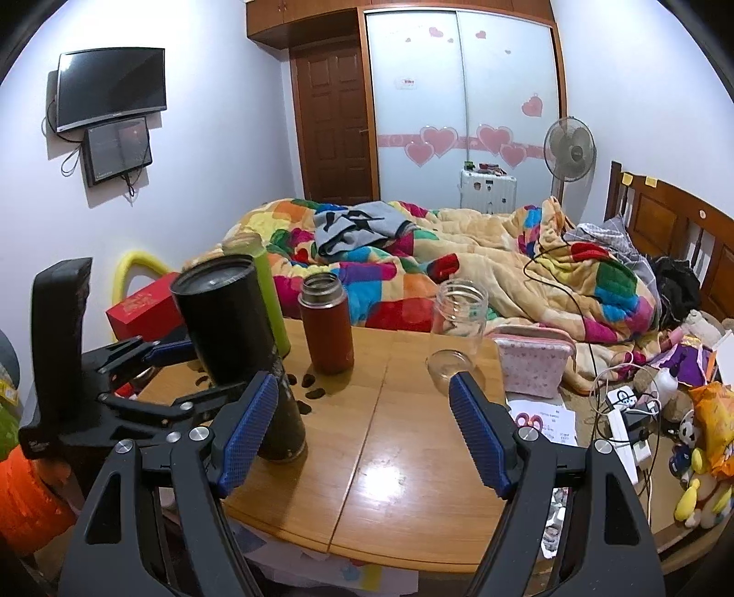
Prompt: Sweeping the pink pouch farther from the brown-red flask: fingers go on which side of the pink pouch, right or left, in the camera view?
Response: Left

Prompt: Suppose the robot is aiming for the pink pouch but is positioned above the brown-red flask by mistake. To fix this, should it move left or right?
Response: Right

